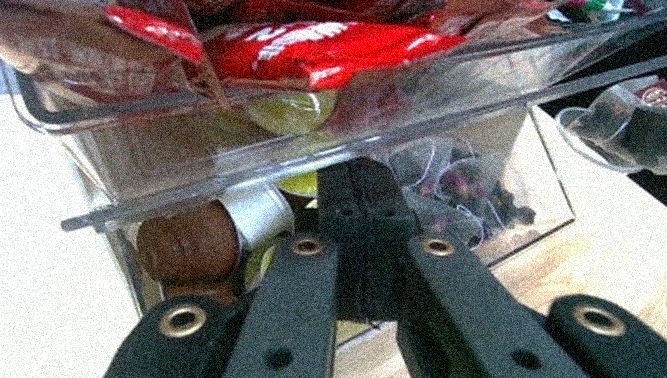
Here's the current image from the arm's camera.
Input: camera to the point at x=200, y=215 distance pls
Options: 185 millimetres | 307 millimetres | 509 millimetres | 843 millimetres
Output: 185 millimetres
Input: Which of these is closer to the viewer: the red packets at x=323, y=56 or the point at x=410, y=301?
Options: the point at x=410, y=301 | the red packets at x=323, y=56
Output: the red packets at x=323, y=56
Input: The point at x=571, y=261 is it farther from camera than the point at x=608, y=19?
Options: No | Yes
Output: Yes
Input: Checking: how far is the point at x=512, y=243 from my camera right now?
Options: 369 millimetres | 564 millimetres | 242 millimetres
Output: 242 millimetres
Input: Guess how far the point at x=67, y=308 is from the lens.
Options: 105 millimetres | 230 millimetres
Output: 230 millimetres
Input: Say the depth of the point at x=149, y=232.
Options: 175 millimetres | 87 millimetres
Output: 175 millimetres
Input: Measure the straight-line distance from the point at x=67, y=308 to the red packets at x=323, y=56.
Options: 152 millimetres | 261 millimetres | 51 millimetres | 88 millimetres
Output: 261 millimetres
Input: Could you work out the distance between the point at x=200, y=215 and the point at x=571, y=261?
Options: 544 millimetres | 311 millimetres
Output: 311 millimetres
